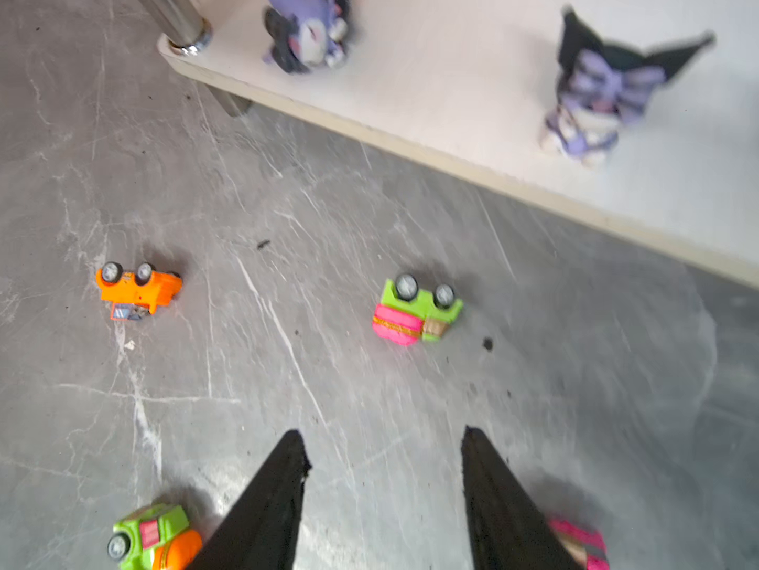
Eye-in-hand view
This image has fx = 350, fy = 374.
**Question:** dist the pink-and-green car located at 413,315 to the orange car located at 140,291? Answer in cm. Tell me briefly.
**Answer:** About 17.8 cm, straight-line.

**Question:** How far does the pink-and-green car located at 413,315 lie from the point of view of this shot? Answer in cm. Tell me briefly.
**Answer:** Looks like 20.6 cm.

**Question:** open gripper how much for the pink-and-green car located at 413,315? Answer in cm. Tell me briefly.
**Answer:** roughly 4.3 cm

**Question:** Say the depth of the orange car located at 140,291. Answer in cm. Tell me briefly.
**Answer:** About 23.0 cm from the camera.

